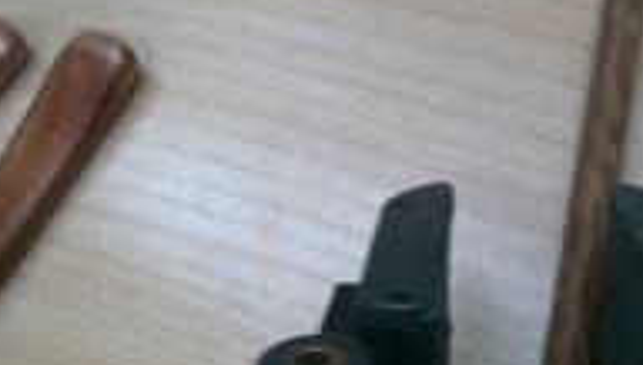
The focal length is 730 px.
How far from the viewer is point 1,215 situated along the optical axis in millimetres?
140

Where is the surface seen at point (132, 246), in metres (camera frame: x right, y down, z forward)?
(-0.033, 0.011, 0.137)

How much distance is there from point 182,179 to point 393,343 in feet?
0.251

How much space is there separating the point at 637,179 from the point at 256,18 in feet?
0.269

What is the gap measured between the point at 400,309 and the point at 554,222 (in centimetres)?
5.5

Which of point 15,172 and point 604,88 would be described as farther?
point 15,172

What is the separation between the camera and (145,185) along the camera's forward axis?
0.142 m

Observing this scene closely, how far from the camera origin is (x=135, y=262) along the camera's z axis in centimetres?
13.6

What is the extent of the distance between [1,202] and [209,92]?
0.041 meters

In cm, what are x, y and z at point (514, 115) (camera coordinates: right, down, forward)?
(3.5, -1.2, 12.8)

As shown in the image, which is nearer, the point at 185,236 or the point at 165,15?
the point at 185,236

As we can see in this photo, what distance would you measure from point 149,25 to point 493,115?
0.075m

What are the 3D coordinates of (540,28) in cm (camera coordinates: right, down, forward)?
(4.2, -2.9, 13.4)

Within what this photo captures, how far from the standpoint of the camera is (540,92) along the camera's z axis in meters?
0.128

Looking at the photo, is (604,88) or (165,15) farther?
(165,15)

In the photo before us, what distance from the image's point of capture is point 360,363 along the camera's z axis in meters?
0.069

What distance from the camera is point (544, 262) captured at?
0.378 ft

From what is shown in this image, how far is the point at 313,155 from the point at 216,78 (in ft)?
0.090

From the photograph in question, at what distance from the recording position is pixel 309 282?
4.94 inches

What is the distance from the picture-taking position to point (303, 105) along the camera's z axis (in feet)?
0.462

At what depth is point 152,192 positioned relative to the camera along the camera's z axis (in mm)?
141
